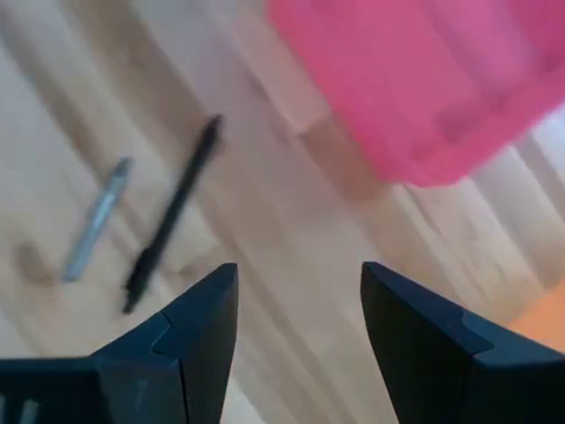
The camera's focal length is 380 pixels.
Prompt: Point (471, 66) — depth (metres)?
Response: 0.294 m

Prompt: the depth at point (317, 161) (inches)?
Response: 10.8 in

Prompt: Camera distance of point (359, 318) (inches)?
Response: 10.7 in

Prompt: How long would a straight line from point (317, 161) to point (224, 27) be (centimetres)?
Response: 11.7 cm

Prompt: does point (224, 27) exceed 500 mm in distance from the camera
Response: no

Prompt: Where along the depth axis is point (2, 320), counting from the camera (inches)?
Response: 9.4 in

